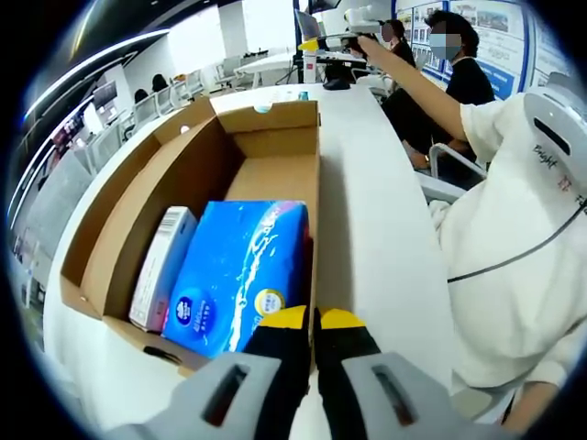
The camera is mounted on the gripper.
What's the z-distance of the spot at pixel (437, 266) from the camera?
6.9 in
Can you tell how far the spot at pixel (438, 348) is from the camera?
4.9 in
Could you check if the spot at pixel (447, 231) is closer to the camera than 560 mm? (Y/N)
Y
